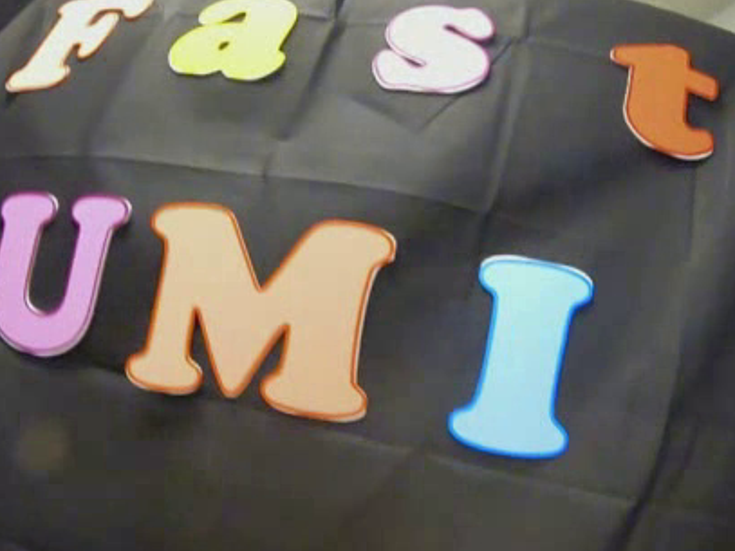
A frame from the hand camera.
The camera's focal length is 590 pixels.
**Question:** camera to the spot at pixel (647, 51) distance pls
A. 80.1 in
B. 36.8 in
C. 7.8 in
D. 16.9 in
**Answer:** B

**Question:** I need the actual distance from the spot at pixel (535, 481) to the spot at pixel (643, 541), not the on-screen one.
A. 7.2 in
B. 4.2 in
**Answer:** A

**Question:** Which is nearest the camera out of the spot at pixel (643, 541) and the spot at pixel (147, 394)?
A. the spot at pixel (643, 541)
B. the spot at pixel (147, 394)
**Answer:** A

**Question:** Which is closer to the camera if you compare the spot at pixel (152, 412) and the spot at pixel (632, 483)?
A. the spot at pixel (632, 483)
B. the spot at pixel (152, 412)
**Answer:** A

**Question:** Kindly provide the distance between the spot at pixel (147, 394) and the spot at pixel (632, 483).
A. 18.6 in
B. 8.4 in
C. 27.7 in
D. 12.5 in
**Answer:** C

**Question:** What's the depth to the spot at pixel (318, 537)?
A. 56.0 in
B. 28.4 in
**Answer:** B

**Question:** I want to know how far the spot at pixel (647, 51) is from the spot at pixel (152, 412).
A. 42.2 in
B. 98.2 in
C. 64.4 in
**Answer:** A

